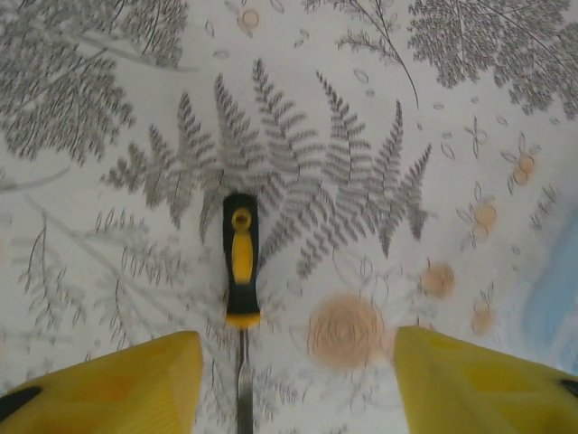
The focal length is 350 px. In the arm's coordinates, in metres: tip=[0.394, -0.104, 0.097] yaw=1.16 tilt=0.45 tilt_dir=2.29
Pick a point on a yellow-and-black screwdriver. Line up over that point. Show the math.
Yellow-and-black screwdriver: pixel (241, 262)
Spot straight below the gripper: (264, 281)
Gap right in the picture ≈ -0.012 m
Gap up in the picture ≈ 0.012 m
Picture right, in the arm's axes = (cos(yaw), sin(yaw)) = (cos(1.16), sin(1.16)) = (0.399, 0.917)
Picture up, in the arm's axes = (-sin(yaw), cos(yaw)) = (-0.917, 0.399)
Move = gap right · picture right + gap up · picture up = -0.012 · (0.399, 0.917) + 0.012 · (-0.917, 0.399) = (-0.016, -0.006) m
Goal = tip + move = (0.394, -0.104) + (-0.016, -0.006) = (0.378, -0.110) m
Distance to move = √((-0.016)² + (-0.006)²) = 0.017 m
Lined up to begin with (within 0.02 m)? 0.017 < 0.02, so yes
